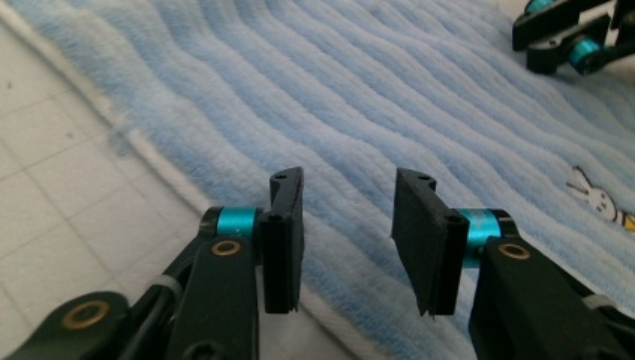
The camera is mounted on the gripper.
> Order the spot at pixel (460, 245) and the spot at pixel (86, 179) by distance to the camera: which is closest?
the spot at pixel (460, 245)
> Order the spot at pixel (101, 255) and the spot at pixel (575, 107) by distance to the camera: which is closest?
the spot at pixel (101, 255)
> Order the spot at pixel (444, 21) and the spot at pixel (24, 186) by distance to the camera: which is closest?
the spot at pixel (24, 186)
> Where along the depth axis is the spot at pixel (429, 287), counting from the camera? No need to be exact.
75 mm
> I'd like to know the distance between the spot at pixel (101, 255) and the spot at pixel (429, 287). No need to be exact.
91 mm
